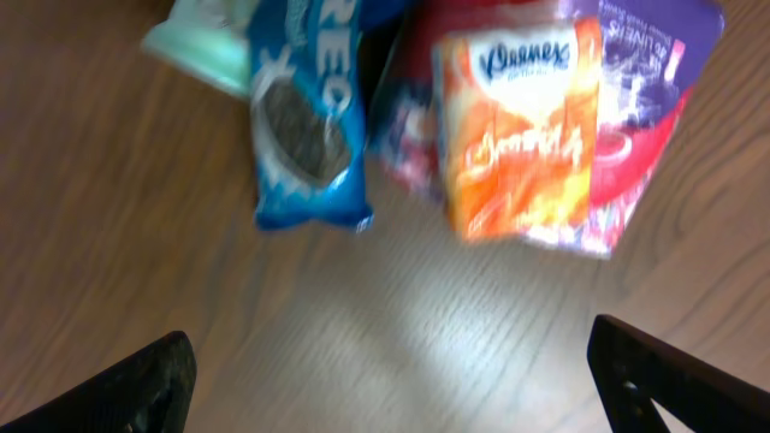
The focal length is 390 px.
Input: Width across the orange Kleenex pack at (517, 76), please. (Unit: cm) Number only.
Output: 5.3
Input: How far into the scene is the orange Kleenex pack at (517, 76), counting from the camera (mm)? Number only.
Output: 126
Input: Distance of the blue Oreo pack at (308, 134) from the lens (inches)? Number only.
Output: 6.5
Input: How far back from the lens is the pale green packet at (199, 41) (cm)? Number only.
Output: 16.5
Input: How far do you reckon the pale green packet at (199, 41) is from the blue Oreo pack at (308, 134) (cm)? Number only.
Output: 6.2
